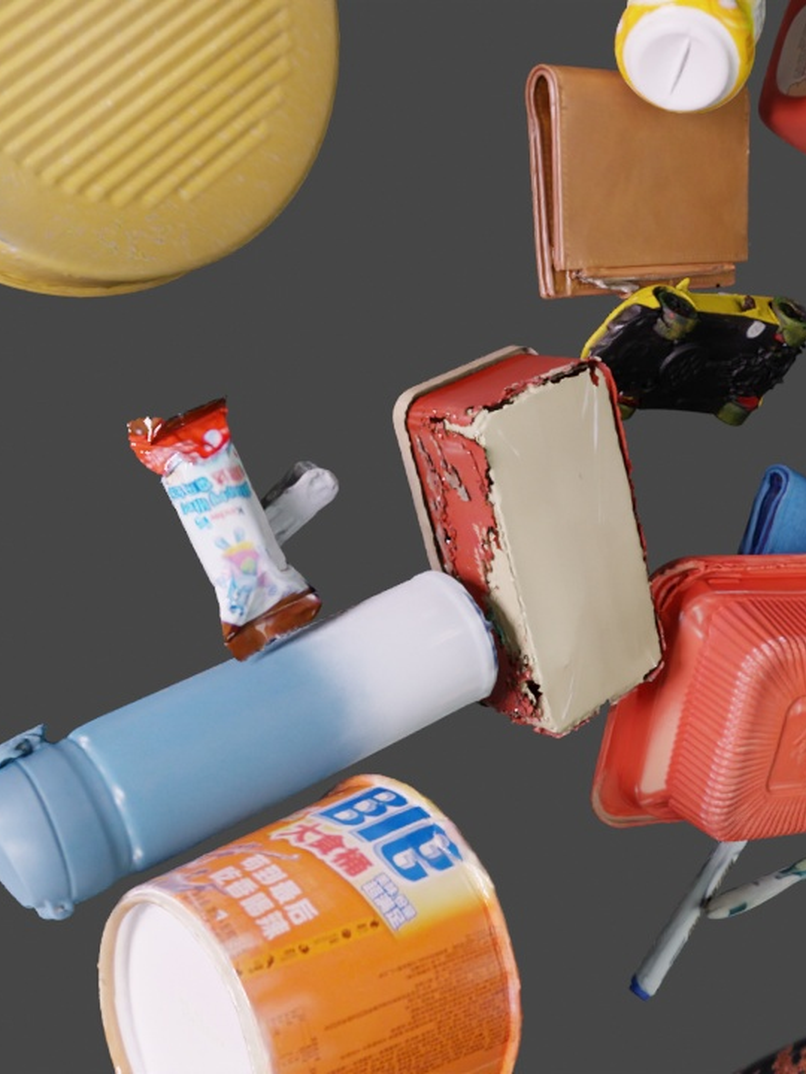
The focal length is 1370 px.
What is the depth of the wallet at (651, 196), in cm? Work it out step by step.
Opposite edges: (604, 69), (604, 295)
True span: about 11.0 cm
Span in the image = 295 - 69 = 226 px
Depth = focal length * true span / span in the image = 1370 * 11.0 / 226 = 66.7 cm
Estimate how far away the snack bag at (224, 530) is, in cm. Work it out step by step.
Opposite edges: (175, 415), (283, 638)
True span: about 10.0 cm
Span in the image = sqrt((283 - 175)^2 + (638 - 415)^2) = 248 px
Depth = focal length * true span / span in the image = 1370 * 10.0 / 248 = 55.2 cm
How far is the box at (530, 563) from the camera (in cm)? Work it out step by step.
Opposite edges: (488, 353), (584, 724)
True span: about 17.9 cm
Span in the image = sqrt((584 - 488)^2 + (724 - 353)^2) = 383 px
Depth = focal length * true span / span in the image = 1370 * 17.9 / 383 = 64.0 cm
